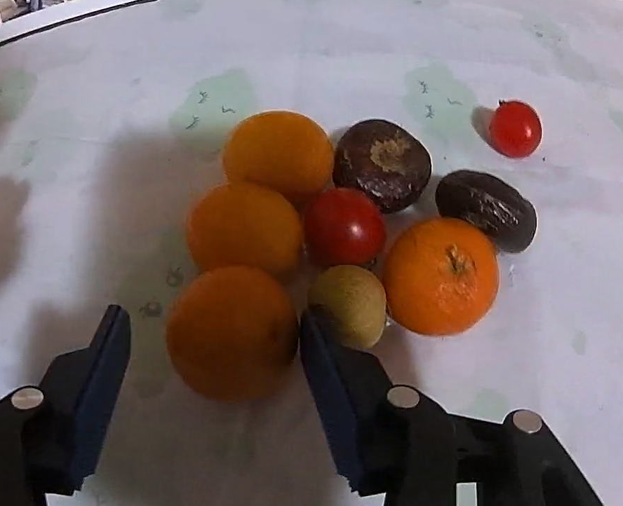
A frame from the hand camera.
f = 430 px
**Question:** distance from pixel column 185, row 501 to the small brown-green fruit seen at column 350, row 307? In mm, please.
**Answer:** approx. 76 millimeters

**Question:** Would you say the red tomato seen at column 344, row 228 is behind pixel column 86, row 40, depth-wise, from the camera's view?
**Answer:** no

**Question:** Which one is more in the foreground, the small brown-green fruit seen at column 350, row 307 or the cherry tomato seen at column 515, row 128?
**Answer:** the small brown-green fruit

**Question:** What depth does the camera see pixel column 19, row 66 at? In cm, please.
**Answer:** approx. 24.7 centimeters

